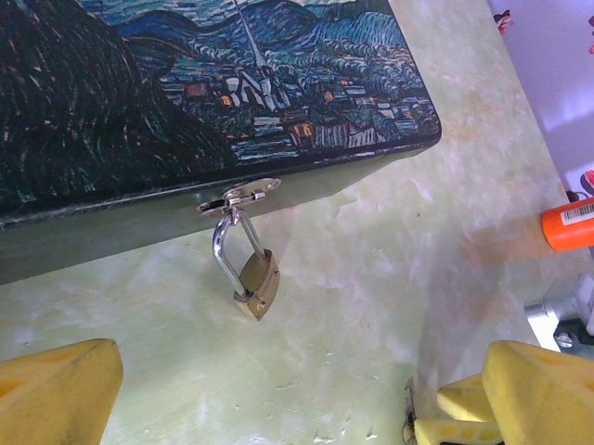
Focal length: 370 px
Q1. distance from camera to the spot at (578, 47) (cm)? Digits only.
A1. 53.2

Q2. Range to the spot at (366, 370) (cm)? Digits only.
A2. 22.7

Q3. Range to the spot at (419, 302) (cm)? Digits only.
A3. 27.3

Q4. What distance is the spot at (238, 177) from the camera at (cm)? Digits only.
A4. 11.5

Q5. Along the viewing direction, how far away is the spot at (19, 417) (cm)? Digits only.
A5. 6.3

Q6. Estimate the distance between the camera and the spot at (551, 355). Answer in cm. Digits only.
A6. 8.0

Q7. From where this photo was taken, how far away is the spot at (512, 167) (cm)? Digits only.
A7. 43.5

